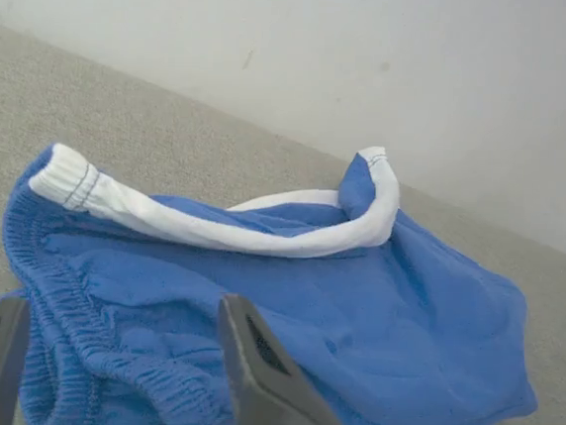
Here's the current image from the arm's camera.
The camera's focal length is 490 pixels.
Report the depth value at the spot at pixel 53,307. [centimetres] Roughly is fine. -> 15
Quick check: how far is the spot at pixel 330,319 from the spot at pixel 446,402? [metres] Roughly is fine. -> 0.06
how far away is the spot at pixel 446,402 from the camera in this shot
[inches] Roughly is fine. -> 9
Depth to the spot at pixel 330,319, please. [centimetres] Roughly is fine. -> 23
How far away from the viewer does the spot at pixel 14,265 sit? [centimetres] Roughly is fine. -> 16
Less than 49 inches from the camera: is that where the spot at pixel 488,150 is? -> Yes
